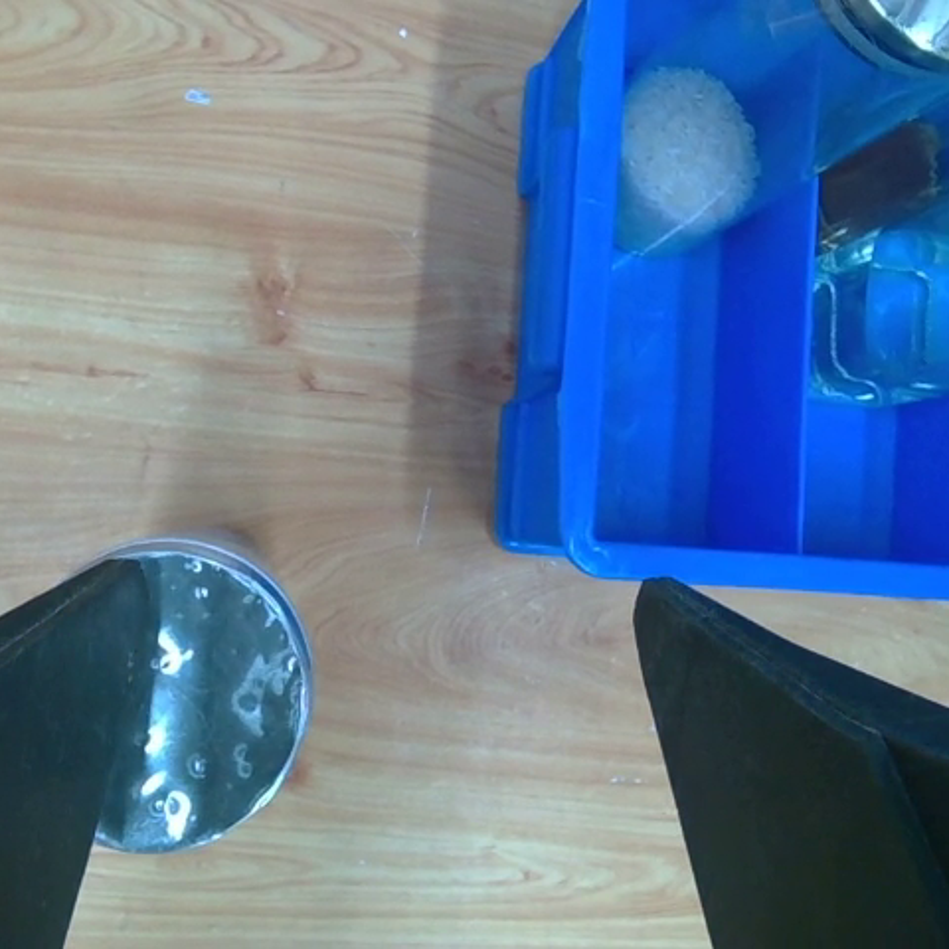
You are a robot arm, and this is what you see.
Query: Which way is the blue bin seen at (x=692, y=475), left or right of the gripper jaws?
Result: Should be right.
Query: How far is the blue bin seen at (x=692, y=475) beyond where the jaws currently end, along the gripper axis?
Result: That'd be 0.139 m.
